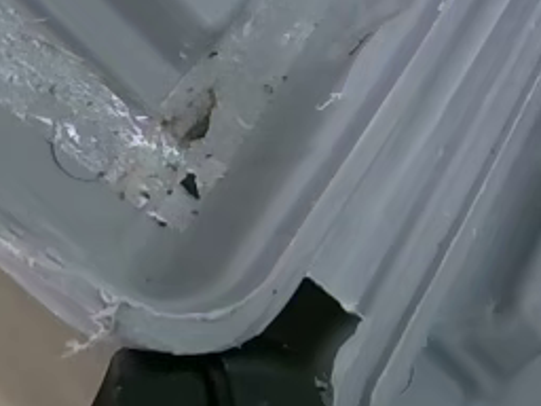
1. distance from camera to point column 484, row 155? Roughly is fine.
roughly 11 centimetres
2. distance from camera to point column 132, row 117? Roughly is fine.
roughly 10 centimetres
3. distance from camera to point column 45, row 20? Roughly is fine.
roughly 10 centimetres
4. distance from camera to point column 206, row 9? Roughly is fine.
roughly 11 centimetres
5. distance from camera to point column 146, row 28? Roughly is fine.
roughly 10 centimetres
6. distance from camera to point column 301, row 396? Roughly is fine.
roughly 8 centimetres
